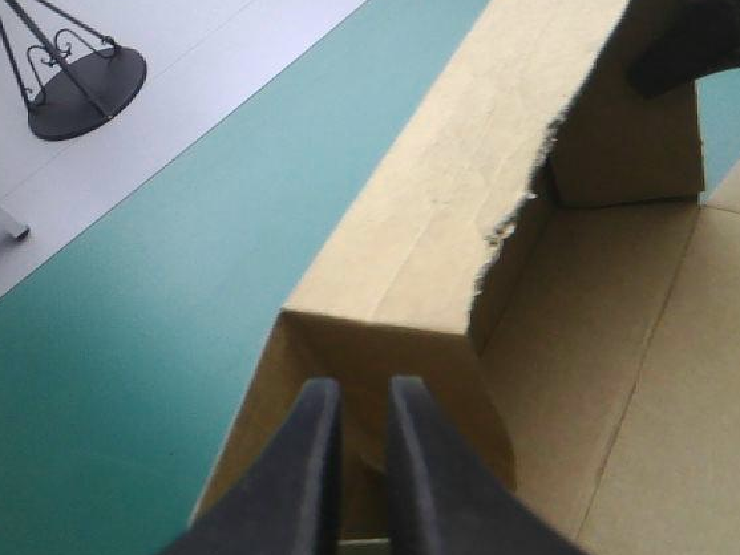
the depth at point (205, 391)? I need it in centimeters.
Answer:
53.5
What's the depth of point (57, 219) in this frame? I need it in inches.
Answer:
72.5
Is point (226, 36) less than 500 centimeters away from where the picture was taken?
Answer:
yes
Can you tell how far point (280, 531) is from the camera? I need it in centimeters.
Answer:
7.2
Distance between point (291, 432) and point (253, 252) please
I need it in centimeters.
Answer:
52.3
